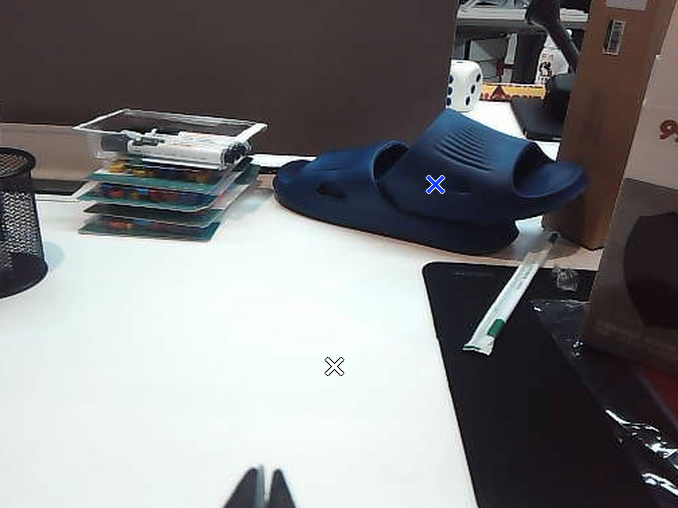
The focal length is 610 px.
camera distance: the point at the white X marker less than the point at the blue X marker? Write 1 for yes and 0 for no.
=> 1
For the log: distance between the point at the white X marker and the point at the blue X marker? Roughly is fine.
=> ~23 cm.
